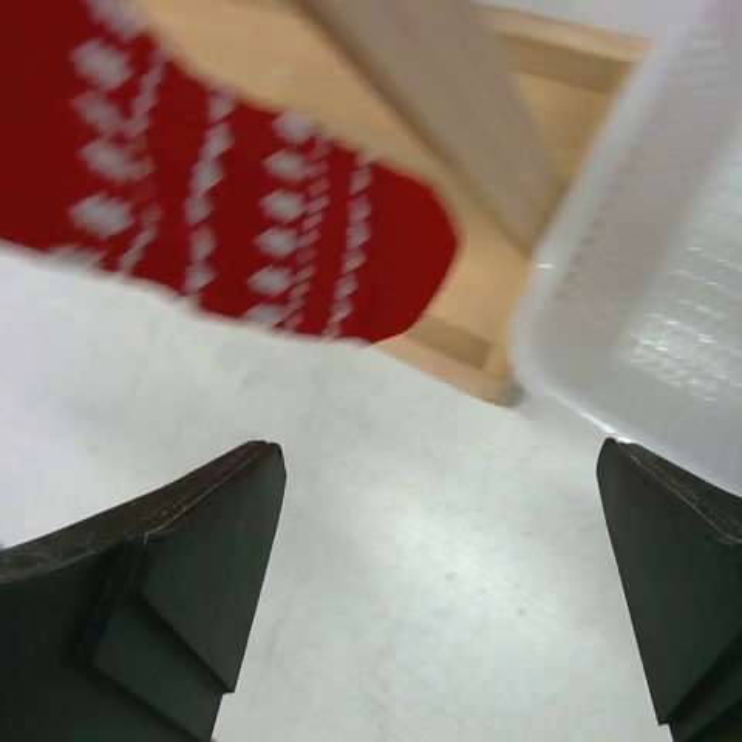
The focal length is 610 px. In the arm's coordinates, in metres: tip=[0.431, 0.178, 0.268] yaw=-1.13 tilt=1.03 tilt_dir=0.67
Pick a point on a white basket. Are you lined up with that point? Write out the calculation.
White basket: at (646, 186)
Spot straight below the gripper: (579, 442)
Error right in the picture ≈ 0.049 m
Error up in the picture ≈ 0.143 m
Picture right, in the arm's axes = (cos(yaw), sin(yaw)) = (cos(-1.13), sin(-1.13)) = (0.427, -0.904)
Picture up, in the arm's axes = (-sin(yaw), cos(yaw)) = (0.904, 0.427)
Move = error right × picture right + error up × picture up = 0.049 × (0.427, -0.904) + 0.143 × (0.904, 0.427) = (0.150, 0.017) m
New position = tip + move = (0.431, 0.178) + (0.150, 0.017) = (0.581, 0.195) m
Distance to move = √(0.150² + 0.017²) = 0.151 m
Lined up (within 0.02 m)? 0.151 ≥ 0.02, so no
